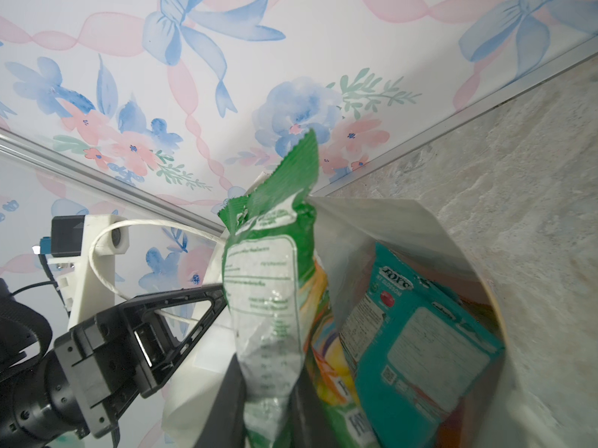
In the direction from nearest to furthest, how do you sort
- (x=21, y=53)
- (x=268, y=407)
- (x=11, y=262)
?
(x=268, y=407)
(x=21, y=53)
(x=11, y=262)

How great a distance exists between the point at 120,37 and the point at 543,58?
0.555m

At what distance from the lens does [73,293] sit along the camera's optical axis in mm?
179

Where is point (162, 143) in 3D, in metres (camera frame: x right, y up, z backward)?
(-0.270, 0.148, -0.466)

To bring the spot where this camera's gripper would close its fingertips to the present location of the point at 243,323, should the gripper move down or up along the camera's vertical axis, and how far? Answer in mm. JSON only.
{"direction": "up", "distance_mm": 21}

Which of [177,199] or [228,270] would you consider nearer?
[228,270]

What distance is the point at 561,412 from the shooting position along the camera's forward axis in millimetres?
246

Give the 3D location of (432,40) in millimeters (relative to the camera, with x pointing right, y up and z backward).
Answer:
(165, 217, -341)

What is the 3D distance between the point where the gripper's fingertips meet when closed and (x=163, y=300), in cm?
13.6

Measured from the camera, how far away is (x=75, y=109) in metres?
0.395

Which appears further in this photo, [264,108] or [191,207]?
[191,207]

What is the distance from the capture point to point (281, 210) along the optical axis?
83 millimetres

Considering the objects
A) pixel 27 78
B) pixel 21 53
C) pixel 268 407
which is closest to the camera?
pixel 268 407

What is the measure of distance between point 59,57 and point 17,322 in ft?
1.207

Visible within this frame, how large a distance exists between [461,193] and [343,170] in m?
0.219

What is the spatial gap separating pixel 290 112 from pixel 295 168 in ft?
1.211

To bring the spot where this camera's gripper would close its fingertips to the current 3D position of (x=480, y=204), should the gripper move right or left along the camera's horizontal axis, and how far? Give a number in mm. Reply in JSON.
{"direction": "right", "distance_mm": 235}

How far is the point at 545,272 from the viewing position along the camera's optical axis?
284mm

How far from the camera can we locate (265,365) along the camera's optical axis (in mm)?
76

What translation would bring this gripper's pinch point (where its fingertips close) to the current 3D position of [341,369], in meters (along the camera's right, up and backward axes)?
(0.031, -0.011, -0.023)

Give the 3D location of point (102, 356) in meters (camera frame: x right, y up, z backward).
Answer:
(-0.132, -0.083, -0.153)

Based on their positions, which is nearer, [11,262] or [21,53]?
[21,53]

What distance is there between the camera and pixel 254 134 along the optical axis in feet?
1.487

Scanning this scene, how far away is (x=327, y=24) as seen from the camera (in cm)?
31.9

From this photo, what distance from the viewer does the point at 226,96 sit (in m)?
0.393

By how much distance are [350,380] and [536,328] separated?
0.856 ft

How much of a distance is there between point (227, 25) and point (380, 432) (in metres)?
0.461
